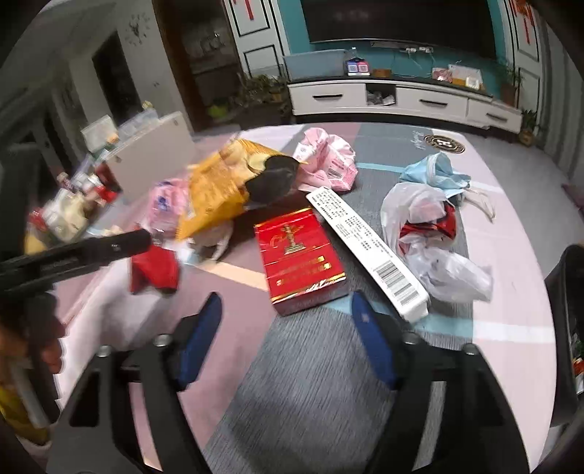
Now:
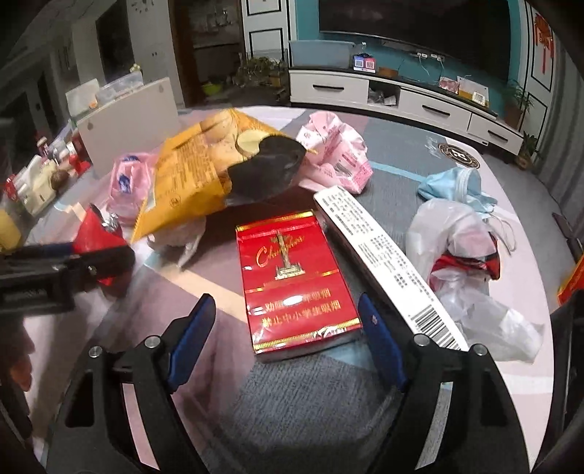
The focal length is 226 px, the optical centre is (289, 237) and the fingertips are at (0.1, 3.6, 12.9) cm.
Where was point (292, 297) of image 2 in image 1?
[297, 264]
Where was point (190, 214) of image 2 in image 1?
[221, 218]
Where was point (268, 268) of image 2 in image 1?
[280, 248]
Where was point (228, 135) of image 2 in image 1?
[241, 158]
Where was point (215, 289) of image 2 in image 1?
[244, 272]
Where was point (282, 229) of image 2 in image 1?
[288, 222]
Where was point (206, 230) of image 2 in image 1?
[234, 230]
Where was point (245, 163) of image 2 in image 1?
[256, 178]
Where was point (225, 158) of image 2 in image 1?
[241, 176]
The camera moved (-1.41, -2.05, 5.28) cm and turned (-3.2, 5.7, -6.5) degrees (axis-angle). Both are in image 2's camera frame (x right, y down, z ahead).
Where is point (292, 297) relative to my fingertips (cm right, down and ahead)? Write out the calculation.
In image 1: (297, 264)
Lens distortion: small
With the camera's turn undone = (297, 264) rotated by (3.2, -5.7, 6.5) degrees = (272, 251)
Shift in y = 251 − 297 = -46 px
Pixels from centre = 251 − 237 = 14 px
Depth = (focal length × move down − pixels from centre × move ahead) / shift = (226 × (-2.05) − 14 × 5.28) / (-46) = (-463.3 − 73.92) / (-46) = -537.22 / (-46) = 11.7 cm
Right of the camera = (x − centre x) × depth / focal length = (292 − 289) × 11.7 / 226 = 0.2 cm
Down from the camera = (y − centre y) × depth / focal length = (297 − 237) × 11.7 / 226 = 3.1 cm
Offset = (right, down, depth) − fingertips = (0.2, 3.1, 11.7) − (0.1, 3.6, 12.9) = (0.1, -0.5, -1.2) cm
Between the fingers? yes
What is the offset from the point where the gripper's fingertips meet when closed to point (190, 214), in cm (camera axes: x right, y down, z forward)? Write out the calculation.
In image 1: (221, 218)
Lens distortion: small
With the camera's turn undone = (221, 218) rotated by (3.2, -5.7, 6.5) degrees = (199, 195)
Shift in y = 195 − 214 = -19 px
Pixels from centre = 195 − 237 = -42 px
Depth = (focal length × move down − pixels from centre × move ahead) / shift = (226 × (-2.05) − (-42) × 5.28) / (-19) = (-463.3 − (-221.76)) / (-19) = -241.54 / (-19) = 12.7 cm
Right of the camera ≈ -6.0 cm
Down from the camera ≈ -1.4 cm
Offset = (right, down, depth) − fingertips = (-6.0, -1.4, 12.7) − (0.1, 3.6, 12.9) = (-6.1, -5.0, -0.2) cm
Between the fingers? no
